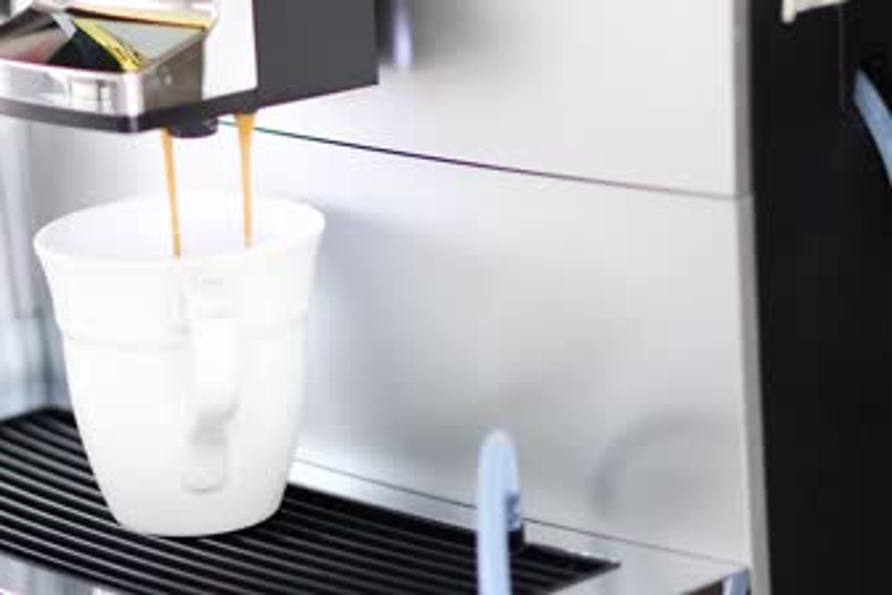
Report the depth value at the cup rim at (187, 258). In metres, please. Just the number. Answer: 0.960
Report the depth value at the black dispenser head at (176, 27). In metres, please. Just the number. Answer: 0.961
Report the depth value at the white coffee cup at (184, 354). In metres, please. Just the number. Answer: 0.965
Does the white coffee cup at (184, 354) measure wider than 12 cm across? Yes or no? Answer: No
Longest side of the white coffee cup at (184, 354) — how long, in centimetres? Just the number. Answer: 9.3
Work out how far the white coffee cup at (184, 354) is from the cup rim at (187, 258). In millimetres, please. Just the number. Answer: 27
